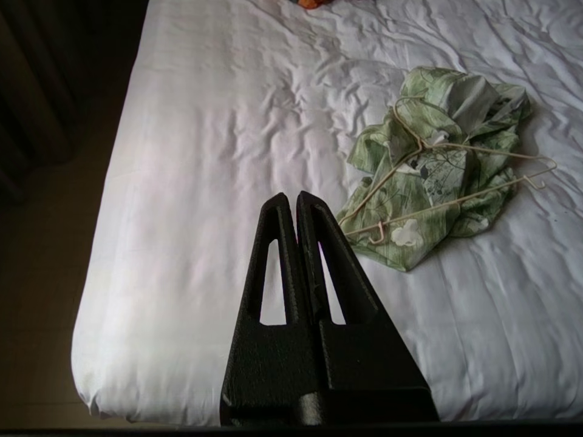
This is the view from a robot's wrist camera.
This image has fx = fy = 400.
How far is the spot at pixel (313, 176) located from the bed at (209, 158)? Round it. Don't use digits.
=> nineteen centimetres
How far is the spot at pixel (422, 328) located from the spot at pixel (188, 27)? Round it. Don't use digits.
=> eighty-three centimetres
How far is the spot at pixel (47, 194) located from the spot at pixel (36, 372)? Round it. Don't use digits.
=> sixty-five centimetres
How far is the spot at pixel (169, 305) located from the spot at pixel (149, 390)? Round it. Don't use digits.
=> eleven centimetres
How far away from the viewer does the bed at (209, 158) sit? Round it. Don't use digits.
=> seventy centimetres
